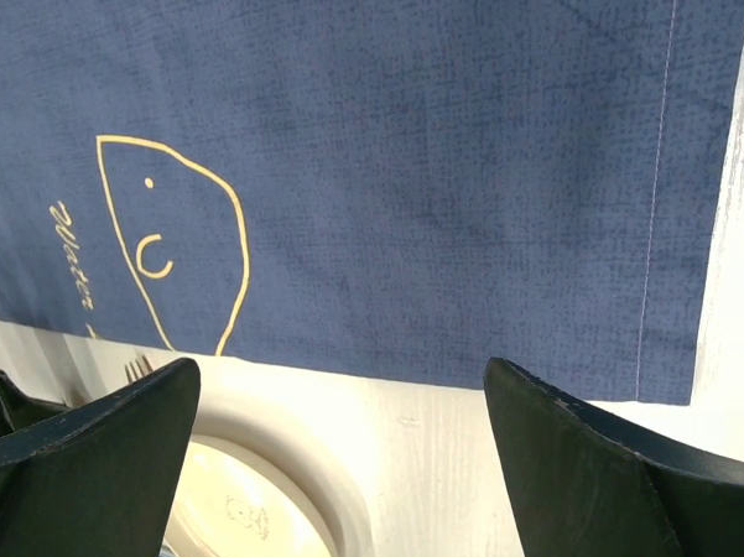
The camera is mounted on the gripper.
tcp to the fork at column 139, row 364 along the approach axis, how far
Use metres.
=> Approx. 0.132 m.
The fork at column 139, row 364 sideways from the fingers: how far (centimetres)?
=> Just about 16.9 cm to the left.
